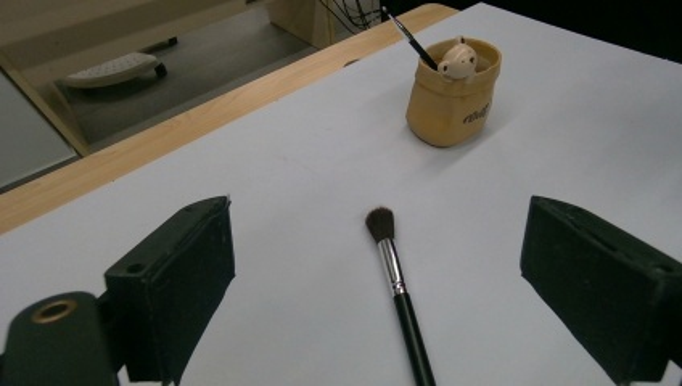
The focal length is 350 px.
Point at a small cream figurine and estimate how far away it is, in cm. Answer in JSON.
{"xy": [457, 63], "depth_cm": 28.0}
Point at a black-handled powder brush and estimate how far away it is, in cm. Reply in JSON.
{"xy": [380, 217], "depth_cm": 28.3}
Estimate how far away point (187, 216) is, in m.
0.08
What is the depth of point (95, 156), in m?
0.42
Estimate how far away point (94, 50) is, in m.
1.16
